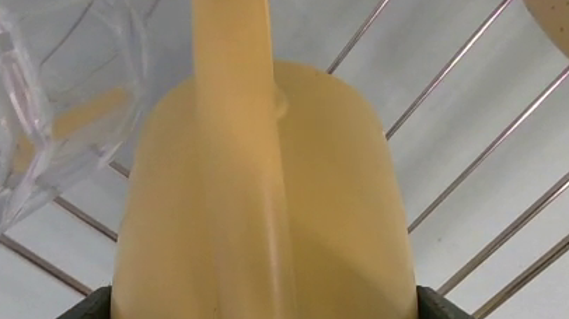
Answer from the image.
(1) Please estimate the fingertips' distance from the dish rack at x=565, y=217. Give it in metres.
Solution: 0.137 metres
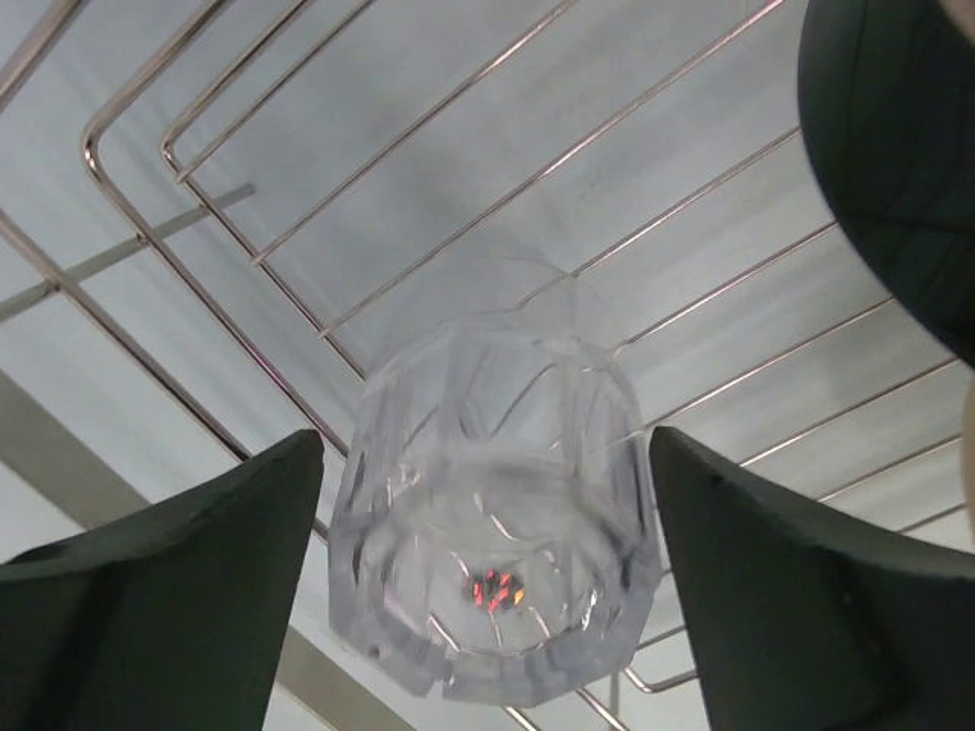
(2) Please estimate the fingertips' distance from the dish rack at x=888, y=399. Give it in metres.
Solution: 0.158 metres
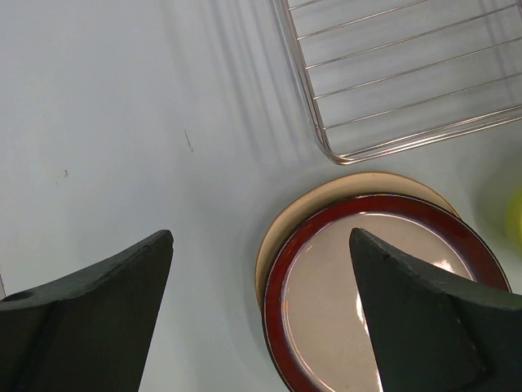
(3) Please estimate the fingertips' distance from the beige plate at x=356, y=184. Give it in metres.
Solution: 0.164 metres
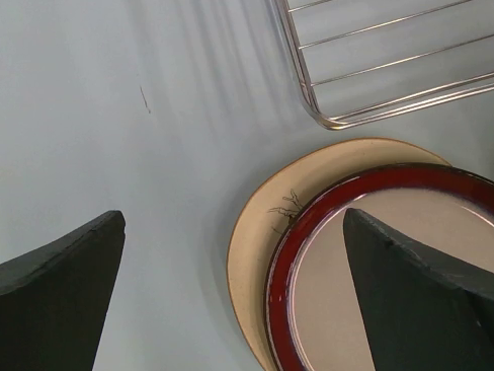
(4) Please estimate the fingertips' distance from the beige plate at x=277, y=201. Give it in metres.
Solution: 0.151 metres
